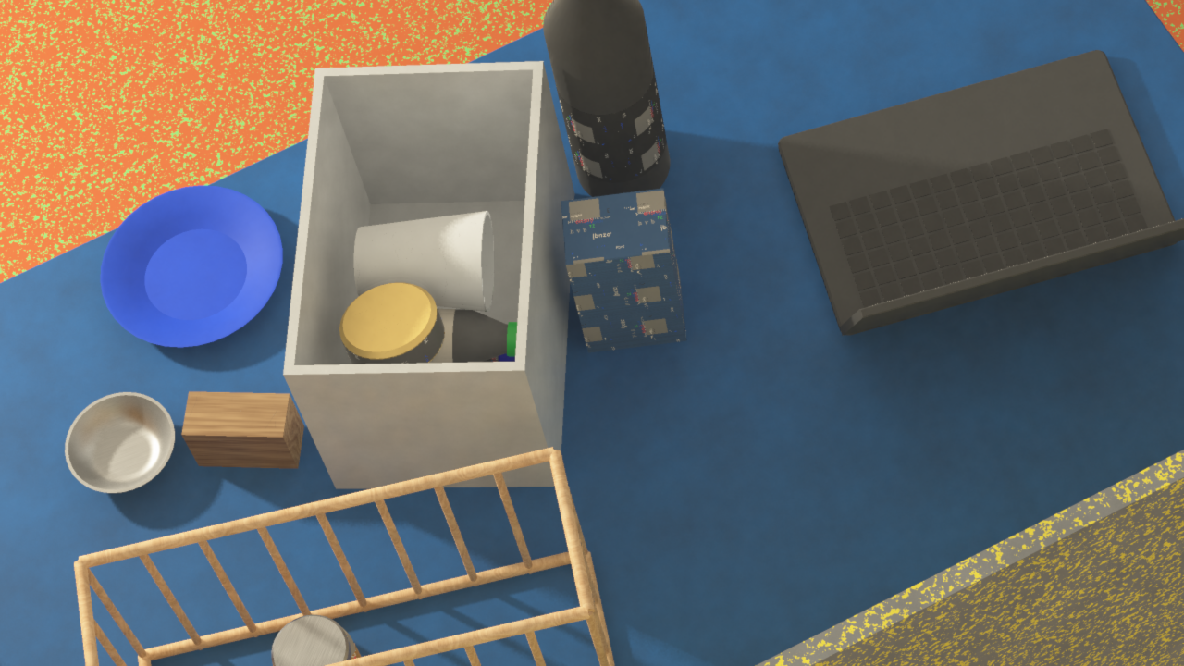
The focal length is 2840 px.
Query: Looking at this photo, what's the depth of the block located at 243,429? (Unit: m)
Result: ~2.5 metres
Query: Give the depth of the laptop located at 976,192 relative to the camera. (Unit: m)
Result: ~2.6 metres
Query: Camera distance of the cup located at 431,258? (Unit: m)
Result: ~2.4 metres
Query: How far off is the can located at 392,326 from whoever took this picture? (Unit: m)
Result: ~2.4 metres
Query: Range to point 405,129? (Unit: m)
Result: ~2.5 metres
